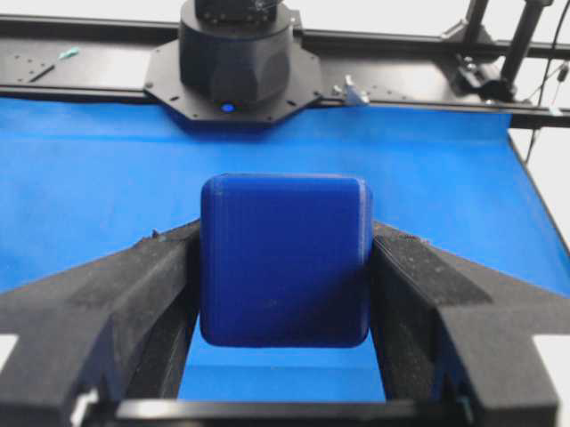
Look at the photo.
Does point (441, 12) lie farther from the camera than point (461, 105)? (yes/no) yes
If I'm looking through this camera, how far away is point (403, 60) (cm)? approx. 74.8 centimetres
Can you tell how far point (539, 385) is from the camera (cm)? approx. 8.6 centimetres
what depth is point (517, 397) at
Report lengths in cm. approx. 8.4 centimetres
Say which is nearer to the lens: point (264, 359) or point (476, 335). point (476, 335)
